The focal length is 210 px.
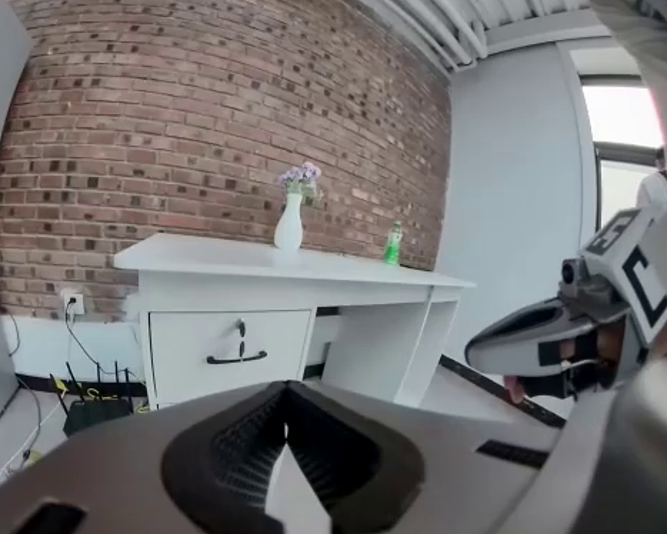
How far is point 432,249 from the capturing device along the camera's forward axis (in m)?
1.781

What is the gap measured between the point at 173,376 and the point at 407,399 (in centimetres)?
118.5

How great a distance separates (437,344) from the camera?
1.015 meters

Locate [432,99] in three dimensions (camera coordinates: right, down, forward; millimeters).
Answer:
(853, -1343, 1494)

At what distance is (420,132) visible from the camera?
144.3 cm

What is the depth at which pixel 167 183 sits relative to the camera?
2.052 ft

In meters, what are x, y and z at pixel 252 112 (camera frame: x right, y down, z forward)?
(-0.314, -0.663, 0.758)

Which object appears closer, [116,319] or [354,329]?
[116,319]

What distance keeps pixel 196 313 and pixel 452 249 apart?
1.917 metres

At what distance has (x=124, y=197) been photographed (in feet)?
1.762

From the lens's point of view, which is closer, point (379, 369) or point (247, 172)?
point (247, 172)

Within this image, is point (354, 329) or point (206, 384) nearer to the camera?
point (206, 384)

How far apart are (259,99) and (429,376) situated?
4.997 feet

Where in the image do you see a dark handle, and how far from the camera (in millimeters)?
(237, 357), 345 millimeters

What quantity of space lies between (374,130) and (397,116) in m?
0.278

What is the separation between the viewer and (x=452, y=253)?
1.760 m

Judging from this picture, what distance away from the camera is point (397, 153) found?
1.327 meters

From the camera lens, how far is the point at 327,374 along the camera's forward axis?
1151 millimetres
